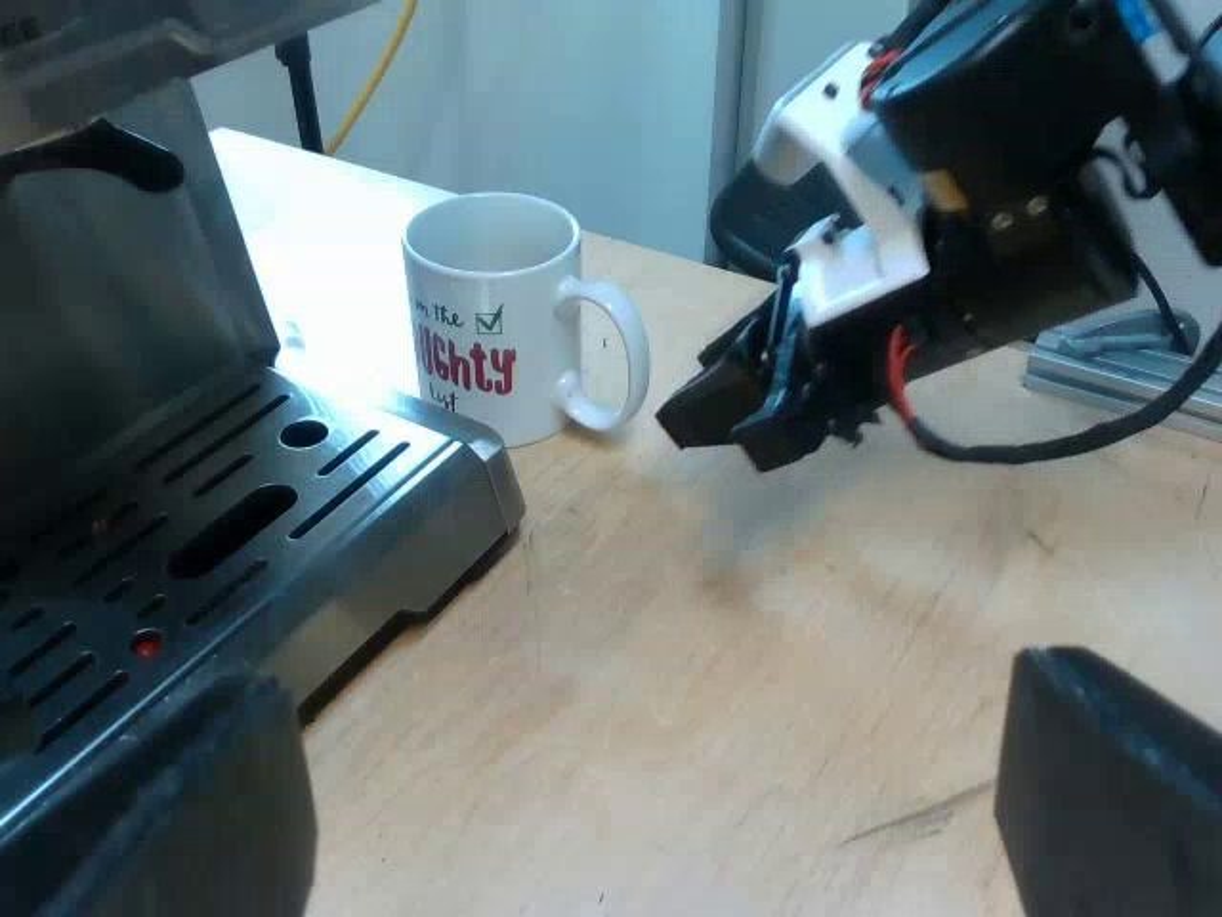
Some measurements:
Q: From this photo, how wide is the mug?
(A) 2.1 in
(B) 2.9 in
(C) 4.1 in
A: C
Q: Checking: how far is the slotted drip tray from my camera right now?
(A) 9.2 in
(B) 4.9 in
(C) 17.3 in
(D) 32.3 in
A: C
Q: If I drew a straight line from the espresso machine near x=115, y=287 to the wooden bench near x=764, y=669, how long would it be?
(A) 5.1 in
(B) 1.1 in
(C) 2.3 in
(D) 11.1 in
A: D
